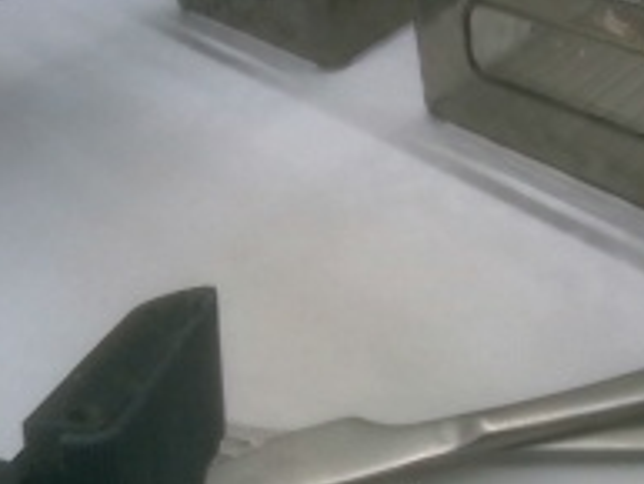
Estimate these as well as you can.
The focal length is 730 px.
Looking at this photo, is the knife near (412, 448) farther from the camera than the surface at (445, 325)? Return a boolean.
false
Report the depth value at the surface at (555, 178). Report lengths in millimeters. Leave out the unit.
274
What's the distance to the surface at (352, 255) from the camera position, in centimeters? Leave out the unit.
26.7
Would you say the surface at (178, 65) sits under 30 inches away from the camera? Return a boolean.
true
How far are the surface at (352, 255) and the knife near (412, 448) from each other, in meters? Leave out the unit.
0.094
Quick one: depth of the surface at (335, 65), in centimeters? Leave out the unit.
36.6
